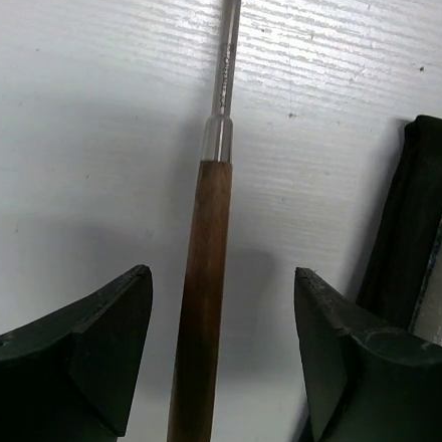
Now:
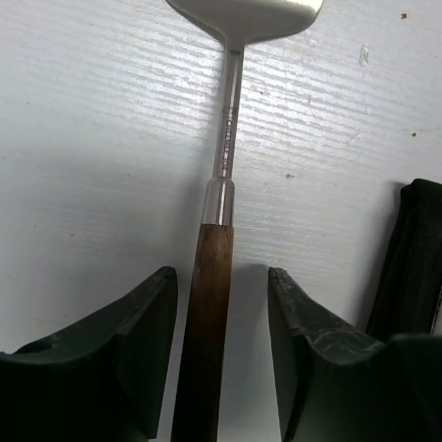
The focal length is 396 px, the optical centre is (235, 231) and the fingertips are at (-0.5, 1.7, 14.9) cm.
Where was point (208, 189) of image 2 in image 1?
[207, 127]
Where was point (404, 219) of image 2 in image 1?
[405, 157]
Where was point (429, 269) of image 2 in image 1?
[427, 205]
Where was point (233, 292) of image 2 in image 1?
[232, 224]
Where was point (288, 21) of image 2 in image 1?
out of view
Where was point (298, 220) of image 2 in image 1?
[301, 159]
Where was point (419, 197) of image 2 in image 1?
[421, 134]
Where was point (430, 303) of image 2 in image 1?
[427, 238]
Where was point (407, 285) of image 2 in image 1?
[405, 221]
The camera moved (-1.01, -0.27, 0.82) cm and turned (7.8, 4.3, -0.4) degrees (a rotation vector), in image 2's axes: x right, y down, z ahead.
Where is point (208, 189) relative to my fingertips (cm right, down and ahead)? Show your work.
Same point in image 1: (207, 127)
Lens distortion: small
Without the rotation = (207, 127) rotated by (-7.8, -4.3, 0.4) degrees = (179, 182)
Shift in x = 179 - 208 = -29 px
Pixels from centre = 179 - 235 = -56 px
Depth = (focal length · move right - pixels from centre · move ahead) / shift = (396 · (-1.01) - (-56) · 0.82) / (-29) = (-399.96 - (-45.92)) / (-29) = -354.04 / (-29) = 12.2 cm
Right of the camera = (x - centre x) · depth / focal length = (208 - 235) · 12.2 / 396 = -0.8 cm
Down from the camera = (y - centre y) · depth / focal length = (189 - 231) · 12.2 / 396 = -1.3 cm
From the fingertips = (right, down, depth) - fingertips = (-0.8, -1.3, 12.2) - (-0.5, 1.7, 14.9) = (-0.3, -3.0, -2.7) cm
Would closing now pinch that exact spot? no
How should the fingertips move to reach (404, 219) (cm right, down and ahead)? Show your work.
Same point in image 1: (405, 157)
Lens distortion: small
Without the rotation = (405, 157) rotated by (-7.8, -4.3, 0.4) degrees = (369, 214)
Shift in x = 369 - 404 = -35 px
Pixels from centre = 369 - 235 = 134 px
Depth = (focal length · move right - pixels from centre · move ahead) / shift = (396 · (-1.01) - 134 · 0.82) / (-35) = (-399.96 - 109.88) / (-35) = -509.84 / (-35) = 14.6 cm
Right of the camera = (x - centre x) · depth / focal length = (404 - 235) · 14.6 / 396 = 6.2 cm
Down from the camera = (y - centre y) · depth / focal length = (219 - 231) · 14.6 / 396 = -0.4 cm
From the fingertips = (right, down, depth) - fingertips = (6.2, -0.4, 14.6) - (-0.5, 1.7, 14.9) = (6.7, -2.1, -0.3) cm
Would closing now pinch that exact spot? no
